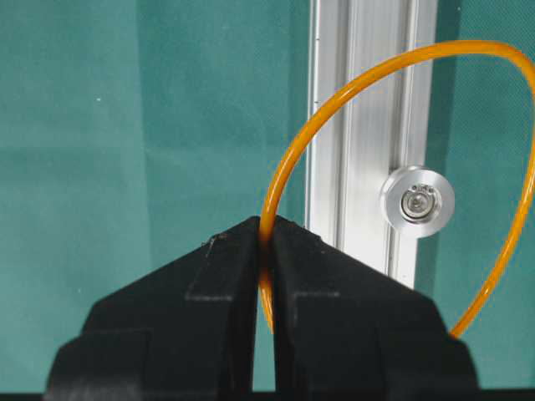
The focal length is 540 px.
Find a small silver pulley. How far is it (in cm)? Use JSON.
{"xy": [416, 195], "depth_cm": 25.2}
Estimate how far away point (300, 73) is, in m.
0.296
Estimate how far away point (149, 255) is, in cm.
32.3
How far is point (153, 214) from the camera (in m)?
0.315
